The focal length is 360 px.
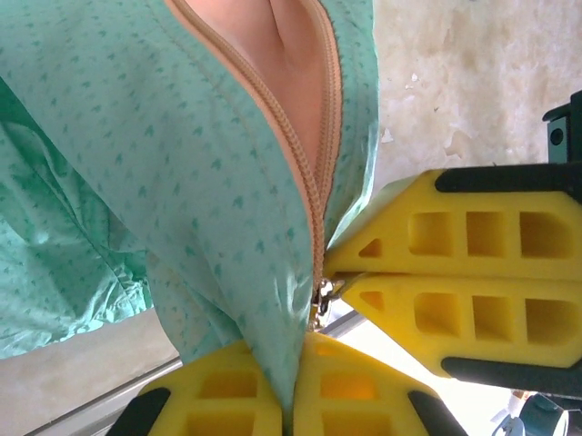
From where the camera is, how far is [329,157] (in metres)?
0.10

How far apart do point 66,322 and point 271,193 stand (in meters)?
0.14

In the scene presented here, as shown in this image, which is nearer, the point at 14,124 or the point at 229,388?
the point at 229,388

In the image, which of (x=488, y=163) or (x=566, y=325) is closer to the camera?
(x=566, y=325)

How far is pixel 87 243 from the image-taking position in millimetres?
166

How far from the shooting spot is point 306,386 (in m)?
0.07

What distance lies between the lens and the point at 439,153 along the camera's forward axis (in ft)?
1.13

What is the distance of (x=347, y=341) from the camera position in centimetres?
32.4

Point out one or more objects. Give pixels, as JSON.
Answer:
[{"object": "peach zipper", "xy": [314, 182]}, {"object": "slider", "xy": [321, 295]}]

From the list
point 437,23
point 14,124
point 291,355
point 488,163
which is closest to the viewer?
point 291,355

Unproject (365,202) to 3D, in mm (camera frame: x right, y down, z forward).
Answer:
(24, -6, 107)

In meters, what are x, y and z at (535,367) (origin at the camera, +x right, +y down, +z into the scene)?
(0.056, 0.033, 0.080)

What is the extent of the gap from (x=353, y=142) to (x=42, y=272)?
14.5 centimetres

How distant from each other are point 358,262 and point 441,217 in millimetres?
23

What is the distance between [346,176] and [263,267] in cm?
4.1

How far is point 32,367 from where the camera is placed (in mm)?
183

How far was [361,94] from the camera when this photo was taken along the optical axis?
101 millimetres

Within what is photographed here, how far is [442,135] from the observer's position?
34.1 centimetres
